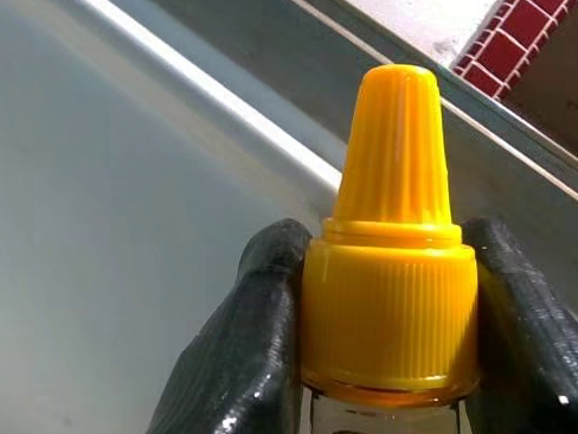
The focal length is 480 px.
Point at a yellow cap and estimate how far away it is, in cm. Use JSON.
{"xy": [389, 338], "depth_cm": 6.9}
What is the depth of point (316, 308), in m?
0.075
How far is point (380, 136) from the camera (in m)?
0.075
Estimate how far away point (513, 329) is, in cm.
6.7
